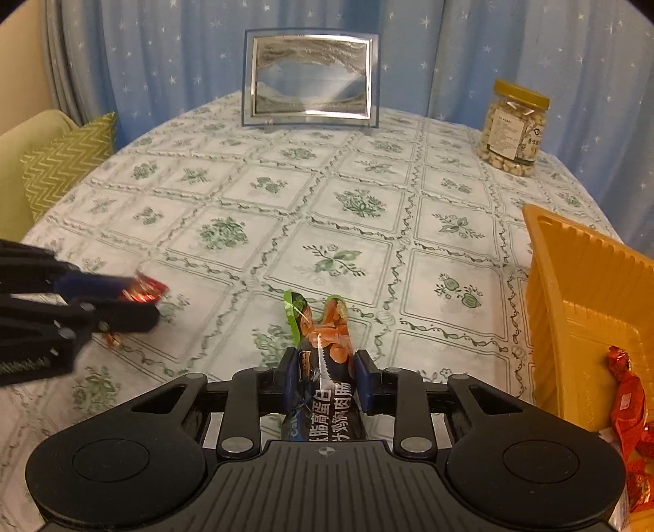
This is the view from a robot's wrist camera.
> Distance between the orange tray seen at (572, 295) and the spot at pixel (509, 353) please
4.0in.
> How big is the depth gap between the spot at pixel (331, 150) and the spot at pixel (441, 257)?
5.5in.
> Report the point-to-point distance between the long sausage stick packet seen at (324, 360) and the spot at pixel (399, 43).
26.3in.
